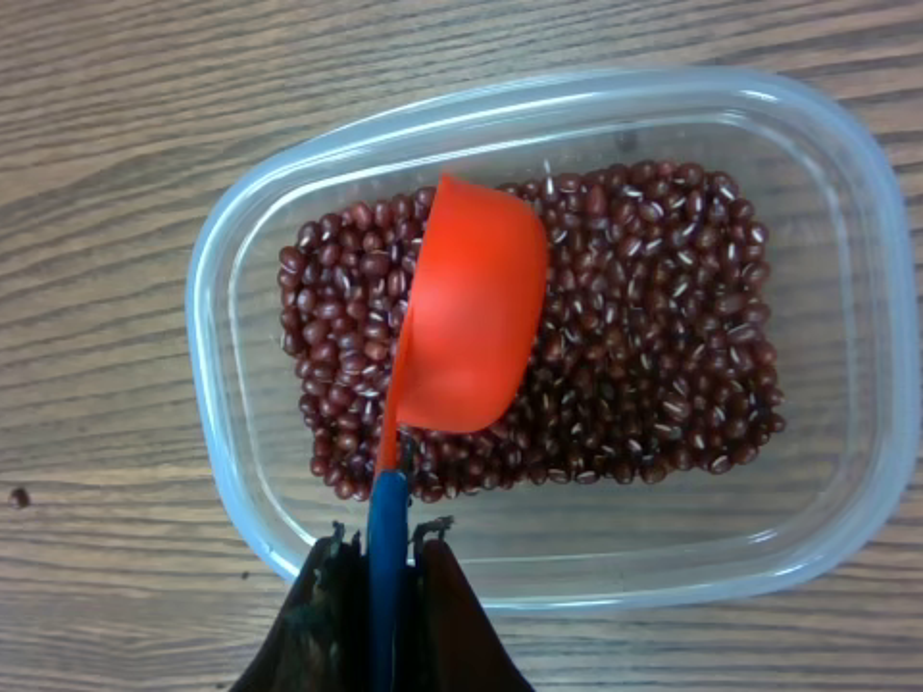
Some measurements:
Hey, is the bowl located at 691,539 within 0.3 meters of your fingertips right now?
yes
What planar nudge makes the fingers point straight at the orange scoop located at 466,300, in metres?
0.013 meters to the right; 0.025 meters up
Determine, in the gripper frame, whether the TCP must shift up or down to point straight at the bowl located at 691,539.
down
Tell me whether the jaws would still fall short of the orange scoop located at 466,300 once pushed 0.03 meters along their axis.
yes
